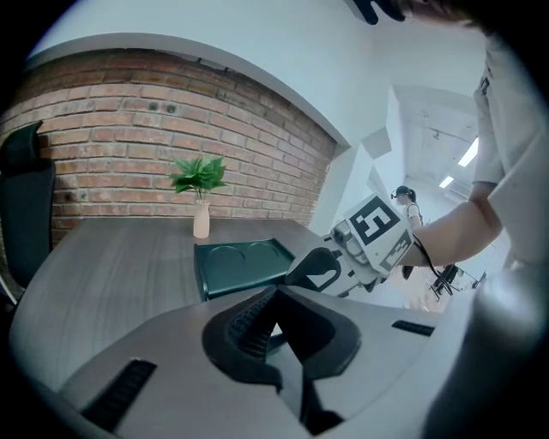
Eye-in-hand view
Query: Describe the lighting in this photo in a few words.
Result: Bright, cool indoor lighting.
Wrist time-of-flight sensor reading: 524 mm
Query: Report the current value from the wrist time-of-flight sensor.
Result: The wrist time-of-flight sensor reads 524 mm.
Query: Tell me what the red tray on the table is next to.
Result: The tray on the table is dark green rather than red, and it is next to a vase with a leafy plant.
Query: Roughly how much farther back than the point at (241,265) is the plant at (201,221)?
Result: ~5.5 inches
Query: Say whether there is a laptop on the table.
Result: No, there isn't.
